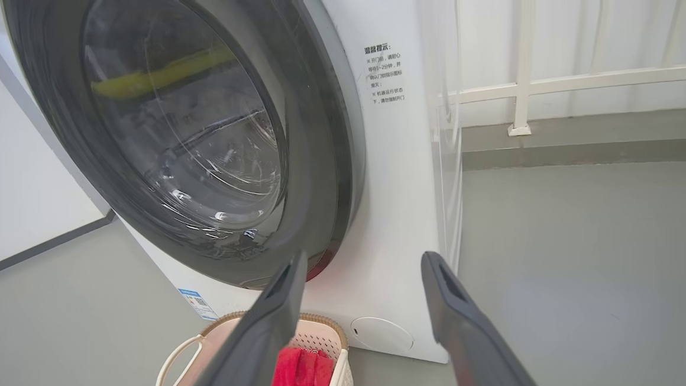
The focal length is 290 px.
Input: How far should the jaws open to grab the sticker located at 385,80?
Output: 32 millimeters
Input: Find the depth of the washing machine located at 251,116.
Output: 347 millimeters
